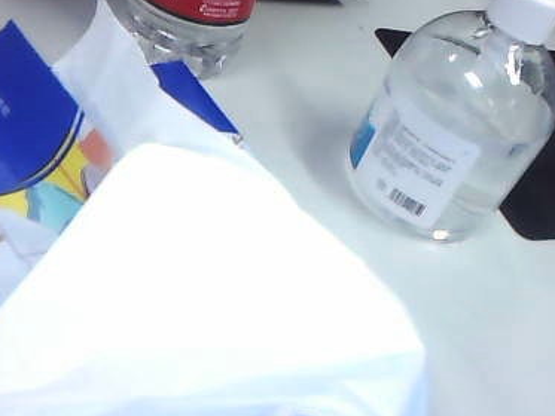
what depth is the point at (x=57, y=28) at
36.5cm or so.
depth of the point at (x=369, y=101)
41.3cm.
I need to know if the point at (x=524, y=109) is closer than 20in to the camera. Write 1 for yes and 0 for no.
1
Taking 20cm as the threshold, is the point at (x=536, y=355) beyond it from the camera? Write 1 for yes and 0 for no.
1
